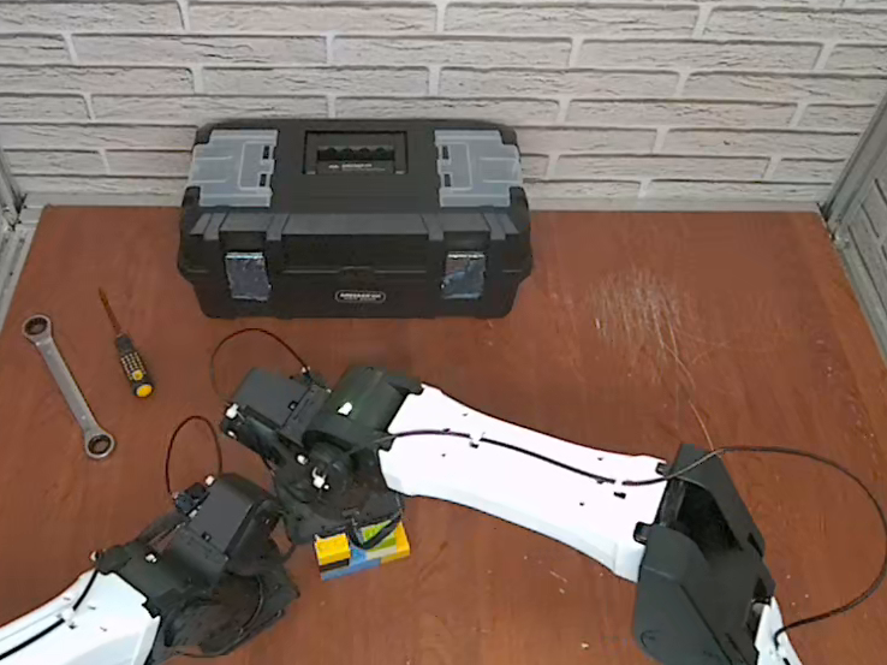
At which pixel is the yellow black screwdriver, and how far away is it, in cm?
(132, 366), 102.5 cm
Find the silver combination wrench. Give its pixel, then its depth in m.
(96, 443), 0.986 m
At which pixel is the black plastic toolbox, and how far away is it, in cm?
(281, 219), 97.0 cm
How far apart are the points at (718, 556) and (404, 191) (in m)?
0.57
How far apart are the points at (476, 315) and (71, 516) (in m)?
0.53
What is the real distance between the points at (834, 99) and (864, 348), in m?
0.33
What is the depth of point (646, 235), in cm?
120.8
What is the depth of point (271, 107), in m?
1.16
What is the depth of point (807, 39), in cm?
106.6
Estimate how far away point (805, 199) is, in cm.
125.3
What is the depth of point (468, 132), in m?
1.06
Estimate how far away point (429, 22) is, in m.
1.05
